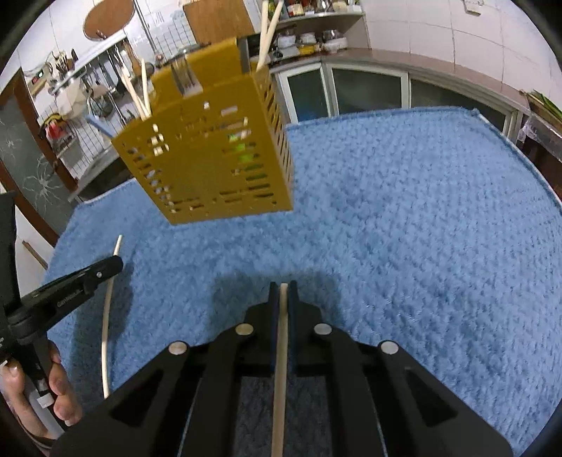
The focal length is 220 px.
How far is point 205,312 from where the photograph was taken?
0.15 metres

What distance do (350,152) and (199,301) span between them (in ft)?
0.74

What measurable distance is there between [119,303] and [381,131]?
0.39m

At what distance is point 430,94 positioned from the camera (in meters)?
0.61

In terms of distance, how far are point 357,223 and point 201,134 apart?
0.14 m

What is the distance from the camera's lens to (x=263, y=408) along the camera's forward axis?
0.331 ft

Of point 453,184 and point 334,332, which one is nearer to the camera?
point 334,332

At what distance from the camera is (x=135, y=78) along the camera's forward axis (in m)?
0.80

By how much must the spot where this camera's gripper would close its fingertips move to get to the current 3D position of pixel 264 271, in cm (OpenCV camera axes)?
(-1.5, -0.5, 3.8)

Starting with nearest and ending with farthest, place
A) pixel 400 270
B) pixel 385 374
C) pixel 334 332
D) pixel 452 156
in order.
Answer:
1. pixel 385 374
2. pixel 334 332
3. pixel 400 270
4. pixel 452 156

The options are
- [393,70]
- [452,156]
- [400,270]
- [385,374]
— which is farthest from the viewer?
[393,70]

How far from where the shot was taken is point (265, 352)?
0.229 feet

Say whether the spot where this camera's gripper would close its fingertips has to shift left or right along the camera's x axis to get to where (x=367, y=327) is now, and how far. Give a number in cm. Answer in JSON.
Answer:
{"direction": "right", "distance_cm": 5.3}

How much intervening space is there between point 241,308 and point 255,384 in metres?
0.06

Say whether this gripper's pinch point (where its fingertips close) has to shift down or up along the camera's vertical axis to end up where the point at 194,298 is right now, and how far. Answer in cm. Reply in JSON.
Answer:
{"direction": "down", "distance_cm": 2.0}

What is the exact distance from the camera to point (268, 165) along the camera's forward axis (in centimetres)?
16.6

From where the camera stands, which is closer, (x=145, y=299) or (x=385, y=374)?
(x=385, y=374)

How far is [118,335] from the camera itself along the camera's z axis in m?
0.15

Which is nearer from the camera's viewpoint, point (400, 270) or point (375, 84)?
point (400, 270)

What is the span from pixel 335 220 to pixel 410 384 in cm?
14.5

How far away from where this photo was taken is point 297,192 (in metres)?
0.21

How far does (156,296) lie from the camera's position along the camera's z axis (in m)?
0.17

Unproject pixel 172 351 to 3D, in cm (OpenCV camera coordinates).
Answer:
(-3.9, 4.3, 6.2)

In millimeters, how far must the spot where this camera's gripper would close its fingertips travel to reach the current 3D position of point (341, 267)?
49

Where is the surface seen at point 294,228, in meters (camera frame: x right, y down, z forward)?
(0.011, -0.002, 0.187)

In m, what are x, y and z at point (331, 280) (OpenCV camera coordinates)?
(0.035, 0.035, 0.149)

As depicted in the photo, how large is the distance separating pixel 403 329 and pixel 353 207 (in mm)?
111
